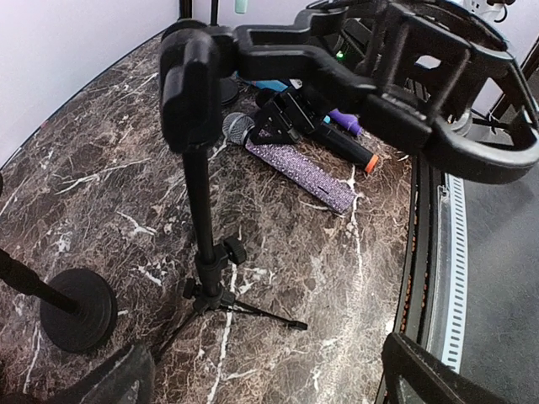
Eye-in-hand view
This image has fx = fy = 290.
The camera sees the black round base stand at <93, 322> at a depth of 27.6 centimeters.
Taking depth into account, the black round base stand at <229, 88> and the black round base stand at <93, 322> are 46.3 centimeters apart.
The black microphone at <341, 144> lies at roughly 46.8 centimeters from the camera.
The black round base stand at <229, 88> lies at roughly 53.4 centimeters from the camera.
